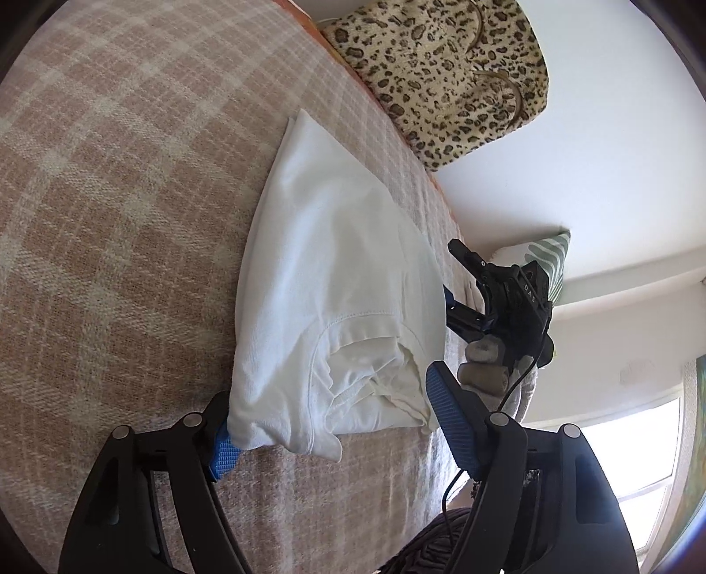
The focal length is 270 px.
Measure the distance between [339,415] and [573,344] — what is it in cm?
175.5

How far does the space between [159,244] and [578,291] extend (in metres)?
1.64

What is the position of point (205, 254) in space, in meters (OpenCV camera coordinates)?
(-0.061, -0.016, 0.105)

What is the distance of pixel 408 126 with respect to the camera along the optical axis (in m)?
0.41

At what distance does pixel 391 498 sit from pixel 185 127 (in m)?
0.29

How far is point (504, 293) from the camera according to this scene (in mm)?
238

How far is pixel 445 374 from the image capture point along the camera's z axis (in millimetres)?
103

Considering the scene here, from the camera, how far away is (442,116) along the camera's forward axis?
40.6 cm

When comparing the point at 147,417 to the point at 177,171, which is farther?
the point at 177,171

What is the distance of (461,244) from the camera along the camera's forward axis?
9.77 inches

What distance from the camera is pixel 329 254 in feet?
0.47

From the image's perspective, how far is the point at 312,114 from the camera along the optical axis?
192mm

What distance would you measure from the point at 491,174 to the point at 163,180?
755mm

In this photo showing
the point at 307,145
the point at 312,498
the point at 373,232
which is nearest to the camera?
the point at 312,498

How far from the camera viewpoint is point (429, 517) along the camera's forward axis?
241mm

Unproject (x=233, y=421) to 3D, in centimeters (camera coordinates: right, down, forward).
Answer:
(-3.8, 4.2, 7.6)

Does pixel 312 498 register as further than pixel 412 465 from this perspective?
No
